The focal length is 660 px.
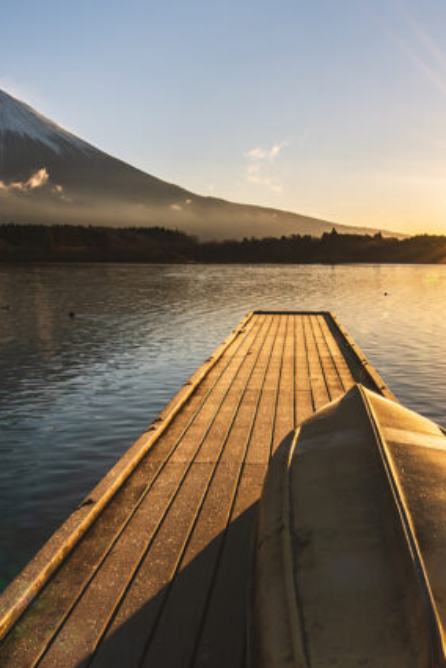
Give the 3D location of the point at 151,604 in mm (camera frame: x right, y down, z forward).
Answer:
(-591, 2360, 5556)

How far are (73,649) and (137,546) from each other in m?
1.79

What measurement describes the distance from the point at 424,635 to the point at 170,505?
487 centimetres

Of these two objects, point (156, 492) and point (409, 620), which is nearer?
point (409, 620)

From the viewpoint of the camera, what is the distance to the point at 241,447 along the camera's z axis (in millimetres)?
10024

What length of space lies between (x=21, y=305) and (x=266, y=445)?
1447 inches

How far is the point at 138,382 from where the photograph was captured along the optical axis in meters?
20.1

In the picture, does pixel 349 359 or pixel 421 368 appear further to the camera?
pixel 421 368

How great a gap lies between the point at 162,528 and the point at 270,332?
17.5 m

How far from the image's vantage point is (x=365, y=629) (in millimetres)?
3380

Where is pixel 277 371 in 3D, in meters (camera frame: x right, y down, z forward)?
(1.42, 1.05, 16.21)

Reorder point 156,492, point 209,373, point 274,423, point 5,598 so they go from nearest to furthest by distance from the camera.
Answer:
point 5,598
point 156,492
point 274,423
point 209,373

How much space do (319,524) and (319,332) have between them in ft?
66.7

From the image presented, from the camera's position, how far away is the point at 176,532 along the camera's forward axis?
7026 mm

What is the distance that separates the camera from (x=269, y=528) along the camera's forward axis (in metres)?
4.79

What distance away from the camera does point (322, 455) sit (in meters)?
5.62

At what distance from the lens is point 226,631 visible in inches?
199

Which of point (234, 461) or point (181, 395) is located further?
point (181, 395)

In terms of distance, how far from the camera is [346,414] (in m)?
6.52

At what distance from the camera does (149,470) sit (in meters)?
9.07

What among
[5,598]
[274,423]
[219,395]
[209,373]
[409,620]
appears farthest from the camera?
[209,373]

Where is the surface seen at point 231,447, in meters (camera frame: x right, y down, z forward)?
(0.18, 1.82, 10.05)

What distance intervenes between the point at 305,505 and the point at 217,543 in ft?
7.17
